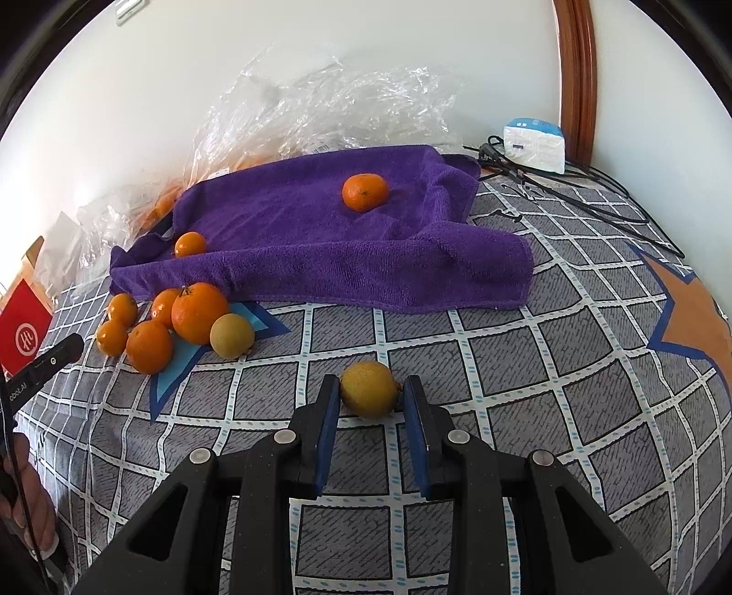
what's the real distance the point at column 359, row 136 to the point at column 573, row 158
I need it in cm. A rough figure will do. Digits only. 42
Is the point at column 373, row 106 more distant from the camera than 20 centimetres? yes
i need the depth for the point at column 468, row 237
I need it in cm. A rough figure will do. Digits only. 14
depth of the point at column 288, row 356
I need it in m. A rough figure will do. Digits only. 0.15
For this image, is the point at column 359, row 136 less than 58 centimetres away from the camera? yes
